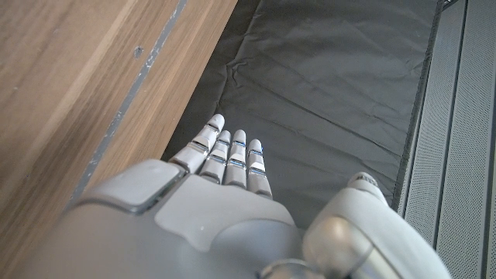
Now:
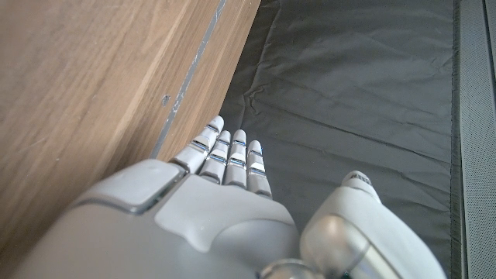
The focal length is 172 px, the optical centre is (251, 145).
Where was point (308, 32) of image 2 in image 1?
[299, 11]
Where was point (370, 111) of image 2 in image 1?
[344, 100]
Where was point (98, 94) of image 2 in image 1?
[61, 28]
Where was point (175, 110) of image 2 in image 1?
[149, 65]
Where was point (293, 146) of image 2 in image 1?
[269, 123]
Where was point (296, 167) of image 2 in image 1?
[269, 144]
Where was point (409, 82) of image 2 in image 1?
[383, 79]
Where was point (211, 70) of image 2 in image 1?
[193, 31]
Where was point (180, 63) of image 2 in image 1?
[157, 15]
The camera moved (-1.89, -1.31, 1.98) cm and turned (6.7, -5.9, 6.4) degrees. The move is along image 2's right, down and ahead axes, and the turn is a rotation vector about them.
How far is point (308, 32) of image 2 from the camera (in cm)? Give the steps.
In image 1: (299, 11)
Lens distortion: small, but non-square pixels can throw off triangulation
Depth by eye ≈ 66.6 cm
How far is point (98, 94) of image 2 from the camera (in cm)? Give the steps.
In image 1: (61, 28)
Lens distortion: small, but non-square pixels can throw off triangulation
Depth by eye ≈ 13.5 cm
